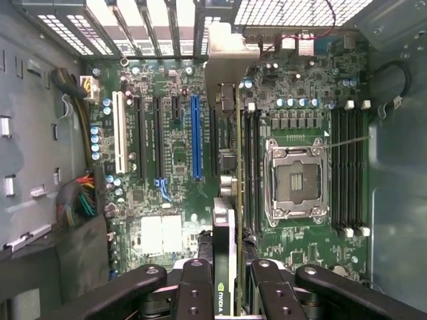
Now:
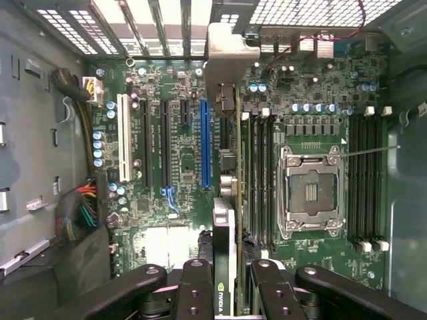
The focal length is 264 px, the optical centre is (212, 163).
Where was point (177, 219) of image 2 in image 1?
[170, 208]
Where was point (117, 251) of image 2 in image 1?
[115, 239]
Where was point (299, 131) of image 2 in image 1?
[284, 125]
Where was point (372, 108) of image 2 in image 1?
[352, 102]
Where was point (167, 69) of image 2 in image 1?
[159, 68]
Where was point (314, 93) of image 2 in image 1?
[298, 89]
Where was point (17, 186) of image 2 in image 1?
[22, 174]
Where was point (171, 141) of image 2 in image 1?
[164, 135]
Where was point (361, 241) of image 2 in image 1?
[344, 227]
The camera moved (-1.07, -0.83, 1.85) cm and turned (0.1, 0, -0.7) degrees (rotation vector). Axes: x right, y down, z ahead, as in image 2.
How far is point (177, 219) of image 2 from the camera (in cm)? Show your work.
Same point in image 1: (170, 208)
Lens distortion: small
Without the rotation = (170, 208) rotated by (-0.1, 0, 0.7) degrees = (169, 208)
Parallax in y = 208 - 219 = -11 px
Pixels from centre = 208 - 163 = 45 px
Depth = (focal length * move down - pixels from centre * move ahead) / parallax = (264 * (-0.83) - 45 * 1.85) / (-11) = (-219.12 - 83.25) / (-11) = -302.37 / (-11) = 27.5 cm
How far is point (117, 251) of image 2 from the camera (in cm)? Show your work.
Same point in image 1: (115, 239)
Lens distortion: small
Without the rotation = (115, 239) rotated by (-0.1, 0, 0.7) degrees = (114, 238)
Parallax in y = 238 - 251 = -13 px
Pixels from centre = 238 - 163 = 75 px
Depth = (focal length * move down - pixels from centre * move ahead) / parallax = (264 * (-0.83) - 75 * 1.85) / (-13) = (-219.12 - 138.75) / (-13) = -357.87 / (-13) = 27.5 cm
